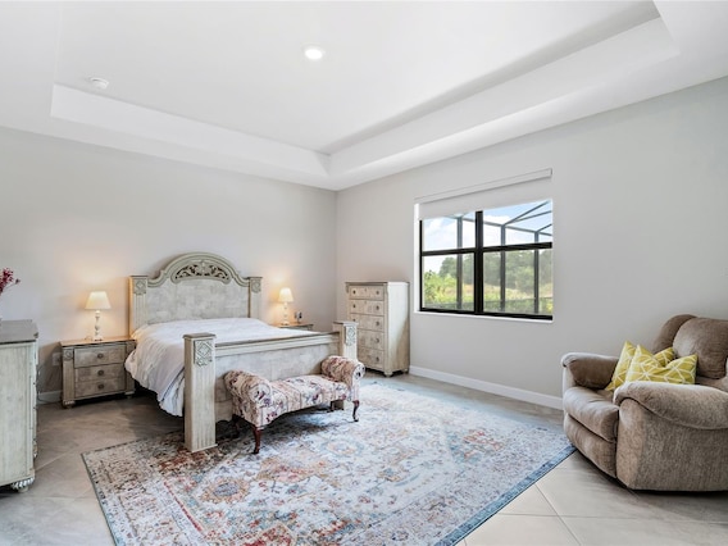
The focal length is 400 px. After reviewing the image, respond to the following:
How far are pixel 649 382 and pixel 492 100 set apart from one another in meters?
2.59

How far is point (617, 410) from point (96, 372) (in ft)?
14.8

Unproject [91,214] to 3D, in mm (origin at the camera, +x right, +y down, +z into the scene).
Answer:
(-2943, -630, 4353)

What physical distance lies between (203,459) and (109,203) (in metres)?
3.16

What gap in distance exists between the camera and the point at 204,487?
2.40 meters

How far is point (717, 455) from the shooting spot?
2.28m

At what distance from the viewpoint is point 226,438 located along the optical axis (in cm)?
313

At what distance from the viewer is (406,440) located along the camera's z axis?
123 inches

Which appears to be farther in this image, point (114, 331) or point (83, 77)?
point (114, 331)

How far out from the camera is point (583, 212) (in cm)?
371

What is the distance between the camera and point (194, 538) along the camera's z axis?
6.31 feet

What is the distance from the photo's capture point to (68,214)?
421 cm

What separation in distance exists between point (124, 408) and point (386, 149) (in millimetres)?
3869

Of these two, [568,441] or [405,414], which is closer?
[568,441]

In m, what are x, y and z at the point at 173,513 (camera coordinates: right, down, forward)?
(-1.01, 1.27, 2.13)

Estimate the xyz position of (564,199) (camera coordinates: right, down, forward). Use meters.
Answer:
(1.90, -0.70, 3.85)

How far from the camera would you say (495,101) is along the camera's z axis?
3629 mm

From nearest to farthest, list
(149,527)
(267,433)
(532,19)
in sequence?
(149,527)
(532,19)
(267,433)

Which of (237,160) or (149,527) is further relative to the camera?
(237,160)

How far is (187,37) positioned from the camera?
9.30 feet

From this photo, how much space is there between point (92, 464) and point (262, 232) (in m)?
3.54

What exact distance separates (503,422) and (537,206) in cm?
218

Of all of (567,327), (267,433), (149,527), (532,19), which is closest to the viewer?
(149,527)
